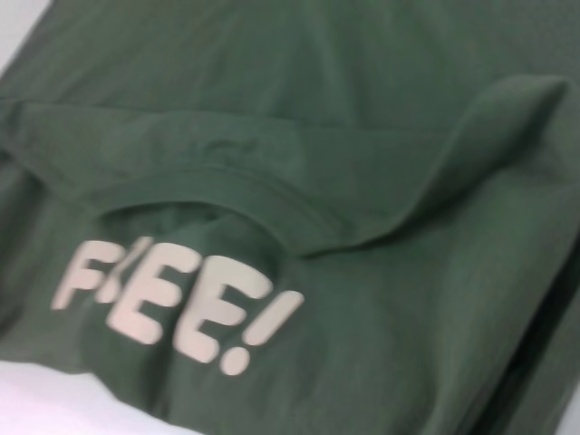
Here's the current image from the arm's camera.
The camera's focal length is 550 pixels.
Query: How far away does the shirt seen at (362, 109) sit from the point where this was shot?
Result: around 12.7 in
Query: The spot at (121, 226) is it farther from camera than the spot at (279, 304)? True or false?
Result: true
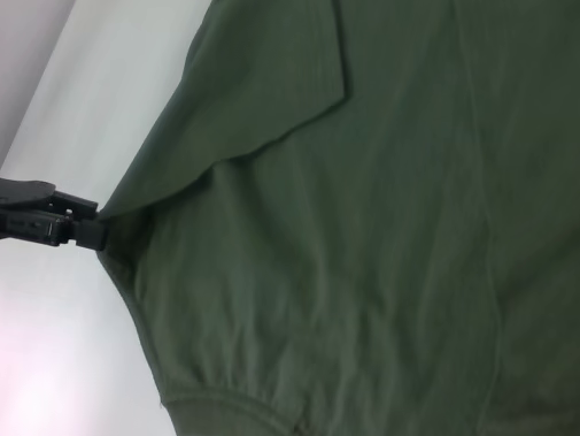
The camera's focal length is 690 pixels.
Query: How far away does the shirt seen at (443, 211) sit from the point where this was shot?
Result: around 12.4 in
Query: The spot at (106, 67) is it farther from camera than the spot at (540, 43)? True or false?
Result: true
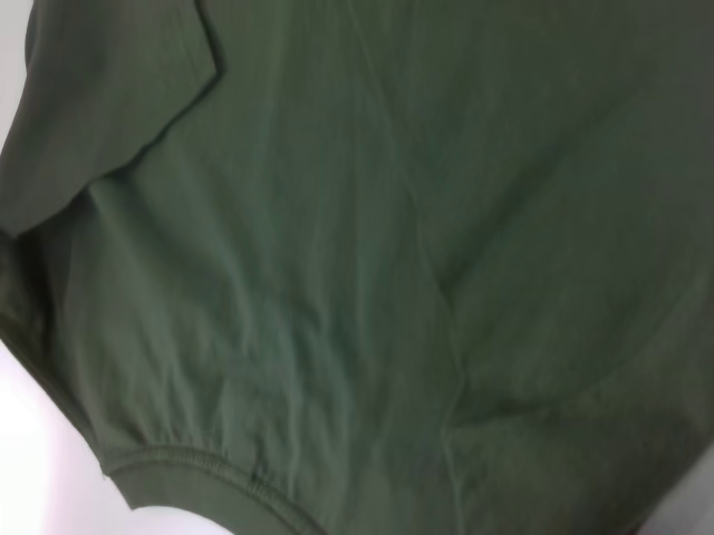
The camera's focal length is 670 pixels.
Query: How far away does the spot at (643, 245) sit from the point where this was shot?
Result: around 7.3 in
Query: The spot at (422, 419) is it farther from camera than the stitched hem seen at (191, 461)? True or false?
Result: false
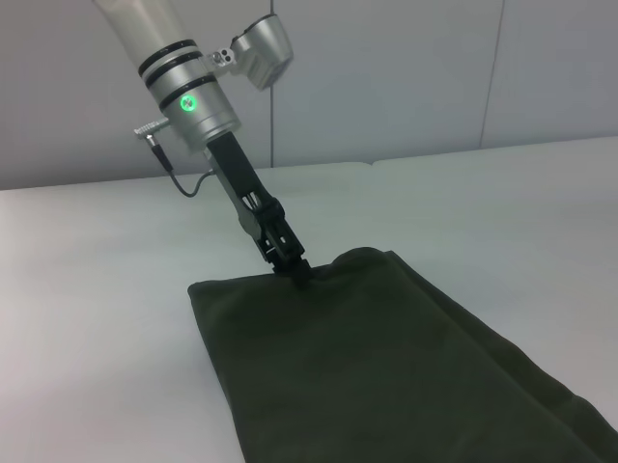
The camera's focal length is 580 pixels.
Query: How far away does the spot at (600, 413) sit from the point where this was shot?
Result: around 16.8 in
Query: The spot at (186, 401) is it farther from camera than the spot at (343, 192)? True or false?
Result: false
